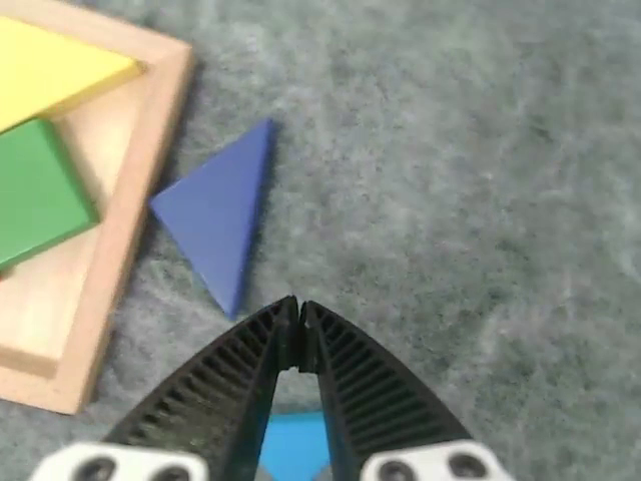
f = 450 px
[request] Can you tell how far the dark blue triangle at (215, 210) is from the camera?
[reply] Approximately 5.9 inches.
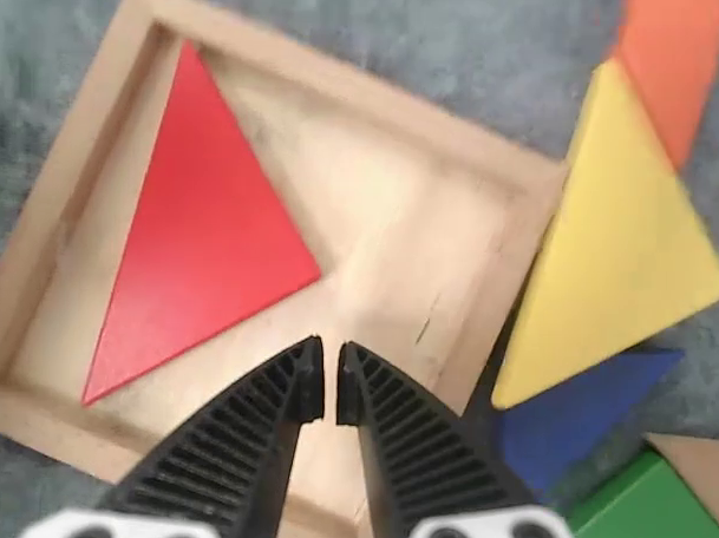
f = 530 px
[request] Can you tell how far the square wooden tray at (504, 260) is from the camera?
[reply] Approximately 5.6 inches.
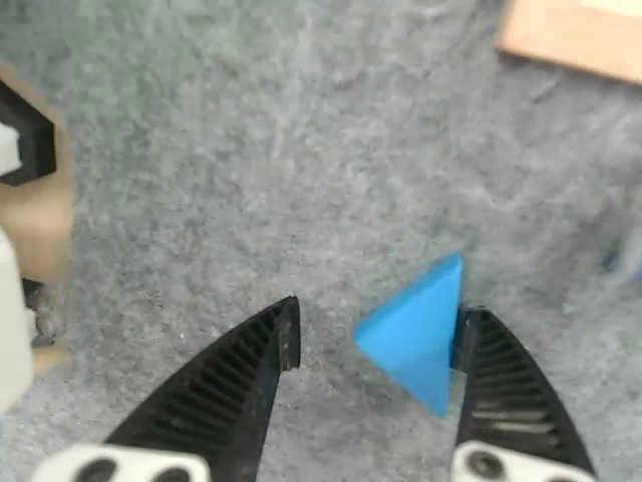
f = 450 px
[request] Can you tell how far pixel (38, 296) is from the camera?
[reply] Approximately 5.2 inches.
